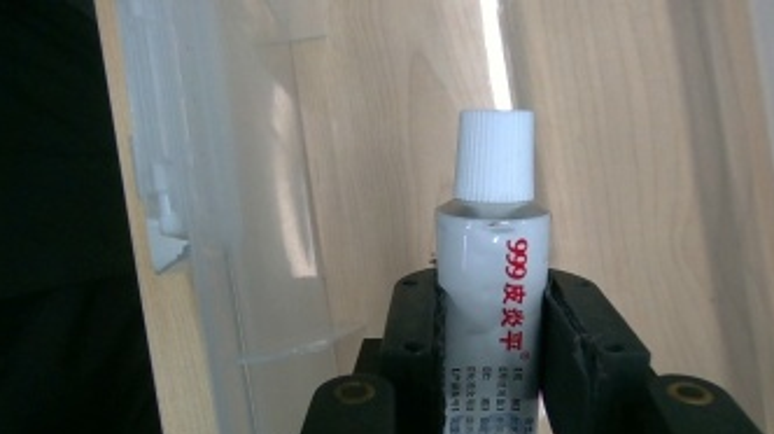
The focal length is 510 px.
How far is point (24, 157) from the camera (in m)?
0.204
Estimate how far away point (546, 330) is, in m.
0.094
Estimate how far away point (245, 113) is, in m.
0.206
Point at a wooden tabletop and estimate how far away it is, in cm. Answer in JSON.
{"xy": [607, 141], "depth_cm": 21.2}
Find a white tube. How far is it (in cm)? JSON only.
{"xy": [490, 316], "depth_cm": 9.0}
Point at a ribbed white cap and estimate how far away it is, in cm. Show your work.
Pixel: (493, 152)
Opposite edges: (494, 110), (494, 201)
Size in pixels = 201 - 110 = 91 px
Physical size ~ 1.6 cm
Depth = focal length * physical size / size in pixels = 510 * 1.6 / 91 = 9.0 cm
